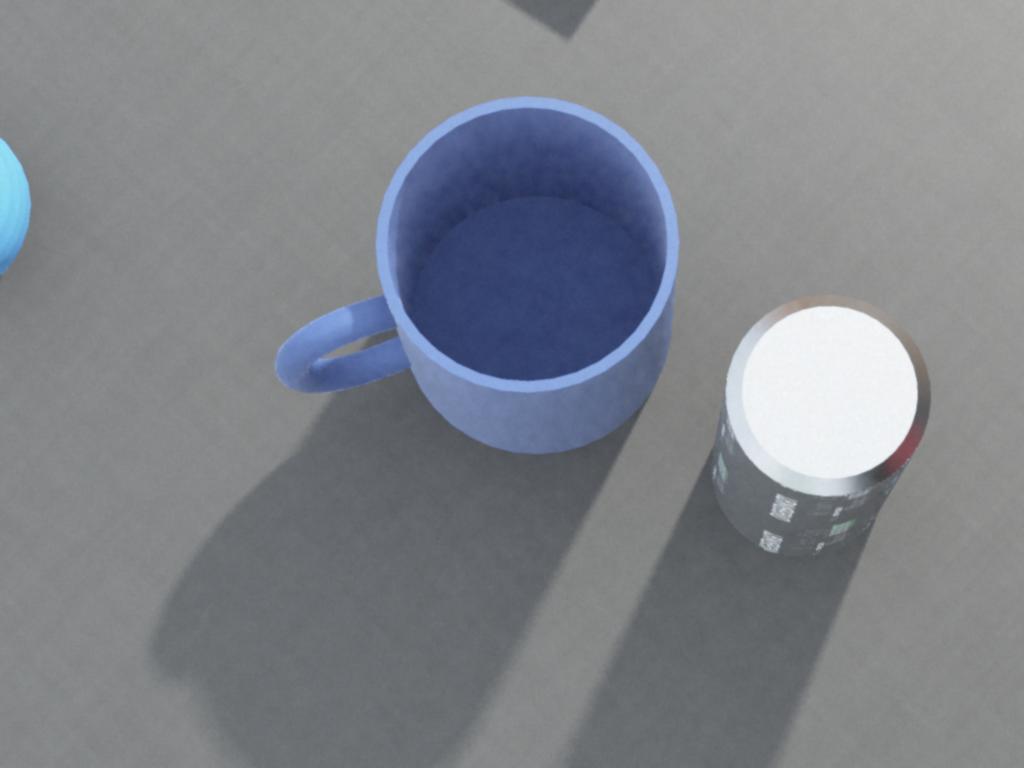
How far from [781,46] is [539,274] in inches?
4.10

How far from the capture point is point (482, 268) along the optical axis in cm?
93.3

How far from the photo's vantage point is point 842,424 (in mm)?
790

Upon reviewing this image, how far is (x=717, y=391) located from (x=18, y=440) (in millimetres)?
213

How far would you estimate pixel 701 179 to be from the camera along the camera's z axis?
0.940 m

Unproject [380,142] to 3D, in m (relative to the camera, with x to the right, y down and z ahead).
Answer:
(-0.041, -0.074, 0.946)

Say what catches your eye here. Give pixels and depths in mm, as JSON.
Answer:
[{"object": "can", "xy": [817, 423], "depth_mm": 790}]

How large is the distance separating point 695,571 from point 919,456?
7.6cm

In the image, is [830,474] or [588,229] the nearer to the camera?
[830,474]

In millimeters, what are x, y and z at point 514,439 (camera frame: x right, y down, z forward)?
(1, 16, 903)

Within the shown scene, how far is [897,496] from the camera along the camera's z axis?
0.921 m

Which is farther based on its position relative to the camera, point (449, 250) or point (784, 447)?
point (449, 250)

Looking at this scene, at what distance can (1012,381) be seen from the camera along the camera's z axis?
92.6 centimetres

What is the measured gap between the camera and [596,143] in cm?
85.6

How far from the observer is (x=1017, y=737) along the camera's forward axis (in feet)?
2.974

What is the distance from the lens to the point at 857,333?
79.4 centimetres
